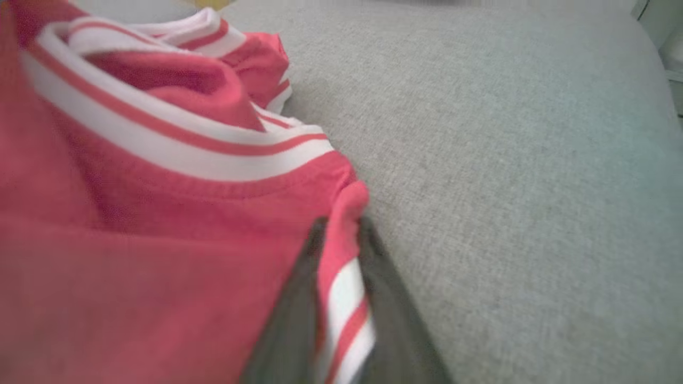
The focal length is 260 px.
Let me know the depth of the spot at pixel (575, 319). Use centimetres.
roughly 9.2 cm

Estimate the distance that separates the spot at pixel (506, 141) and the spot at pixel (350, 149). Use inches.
roughly 3.3 in

